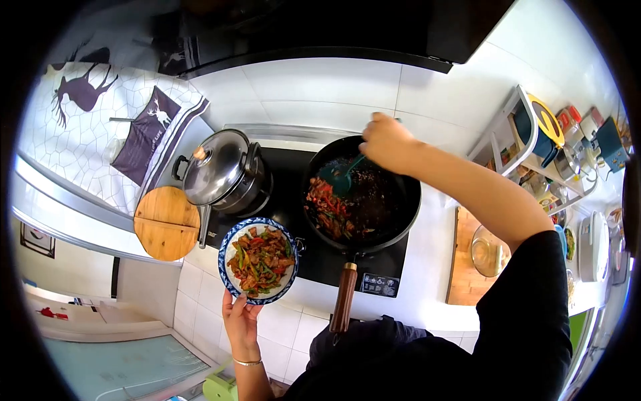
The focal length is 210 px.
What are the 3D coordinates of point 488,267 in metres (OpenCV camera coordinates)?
(0.529, 0.201, 0.491)

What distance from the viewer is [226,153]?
52.6 centimetres

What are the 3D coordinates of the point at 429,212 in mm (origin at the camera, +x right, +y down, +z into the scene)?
(343, 22, 622)

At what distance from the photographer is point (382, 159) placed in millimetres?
310

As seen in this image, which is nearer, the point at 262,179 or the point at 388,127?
the point at 388,127

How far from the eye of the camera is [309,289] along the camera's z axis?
1309 millimetres

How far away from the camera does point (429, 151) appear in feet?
0.836

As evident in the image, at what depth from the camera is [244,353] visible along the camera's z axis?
29.2 centimetres

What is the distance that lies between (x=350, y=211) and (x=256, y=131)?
0.624 metres

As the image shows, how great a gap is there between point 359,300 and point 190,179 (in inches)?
23.78

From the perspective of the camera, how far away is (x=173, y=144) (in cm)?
59.1

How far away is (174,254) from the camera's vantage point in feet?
1.954

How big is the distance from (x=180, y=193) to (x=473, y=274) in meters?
1.044

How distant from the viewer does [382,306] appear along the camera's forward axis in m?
0.530

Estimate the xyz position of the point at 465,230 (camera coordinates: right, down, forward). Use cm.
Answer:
(44.4, 8.2, 54.5)

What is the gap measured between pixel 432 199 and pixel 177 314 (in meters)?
2.067

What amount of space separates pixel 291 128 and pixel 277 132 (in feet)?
0.268

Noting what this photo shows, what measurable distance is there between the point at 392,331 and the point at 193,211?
0.753m

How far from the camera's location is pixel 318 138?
30.19 inches
